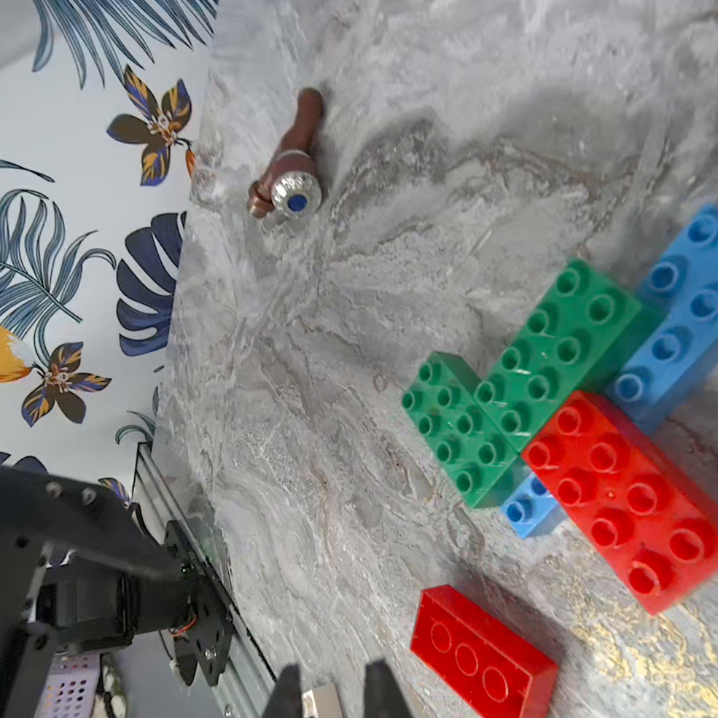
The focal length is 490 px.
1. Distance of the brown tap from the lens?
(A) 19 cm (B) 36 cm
(B)
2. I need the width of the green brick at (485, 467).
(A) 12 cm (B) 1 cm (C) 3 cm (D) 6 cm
(C)
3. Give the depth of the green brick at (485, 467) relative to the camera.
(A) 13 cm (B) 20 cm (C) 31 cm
(B)
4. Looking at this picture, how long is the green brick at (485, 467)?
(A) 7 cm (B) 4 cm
(A)
